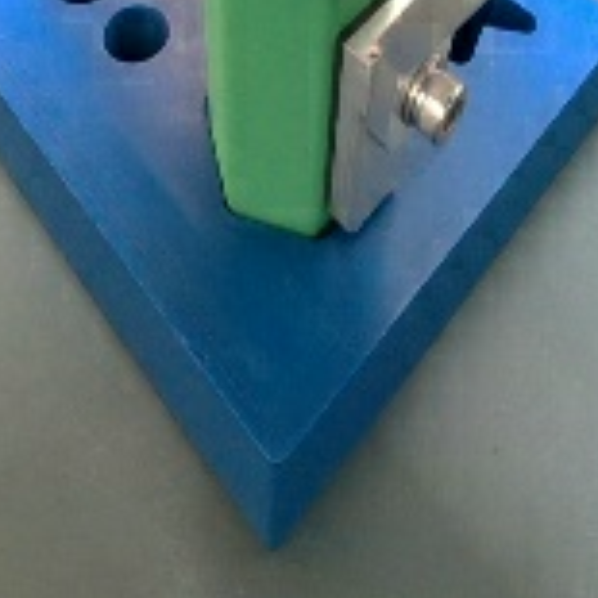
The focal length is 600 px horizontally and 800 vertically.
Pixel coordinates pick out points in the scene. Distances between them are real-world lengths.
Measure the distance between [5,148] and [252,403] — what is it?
0.383 feet

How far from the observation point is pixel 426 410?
0.583ft

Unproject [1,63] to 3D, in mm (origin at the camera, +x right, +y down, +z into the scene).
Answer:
(-83, -49, 160)

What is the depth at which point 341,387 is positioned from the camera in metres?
0.123

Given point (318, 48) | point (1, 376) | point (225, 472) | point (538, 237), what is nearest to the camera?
point (318, 48)

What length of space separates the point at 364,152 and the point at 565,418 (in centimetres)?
10.0

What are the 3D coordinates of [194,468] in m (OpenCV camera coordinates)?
(-0.029, 0.035, 0.168)

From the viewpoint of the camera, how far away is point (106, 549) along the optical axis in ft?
0.519

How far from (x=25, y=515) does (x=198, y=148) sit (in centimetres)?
8.8

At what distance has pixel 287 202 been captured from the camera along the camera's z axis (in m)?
0.130

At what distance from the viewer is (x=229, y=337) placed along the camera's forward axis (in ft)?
0.412

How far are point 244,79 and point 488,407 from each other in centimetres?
10.8

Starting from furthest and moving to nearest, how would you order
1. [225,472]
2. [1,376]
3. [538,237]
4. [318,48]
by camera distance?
[538,237]
[1,376]
[225,472]
[318,48]

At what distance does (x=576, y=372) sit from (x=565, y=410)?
0.44 inches

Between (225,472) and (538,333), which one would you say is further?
(538,333)

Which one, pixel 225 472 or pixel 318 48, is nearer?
pixel 318 48

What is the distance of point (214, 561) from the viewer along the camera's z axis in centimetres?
15.9

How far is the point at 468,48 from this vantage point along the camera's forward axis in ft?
0.575

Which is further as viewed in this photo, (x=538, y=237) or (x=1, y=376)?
(x=538, y=237)

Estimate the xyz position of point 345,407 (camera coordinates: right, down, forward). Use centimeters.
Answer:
(1.0, 1.7, 13.3)

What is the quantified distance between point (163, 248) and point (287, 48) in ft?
0.152

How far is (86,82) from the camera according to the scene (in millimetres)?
157

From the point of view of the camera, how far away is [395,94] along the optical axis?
0.361 ft
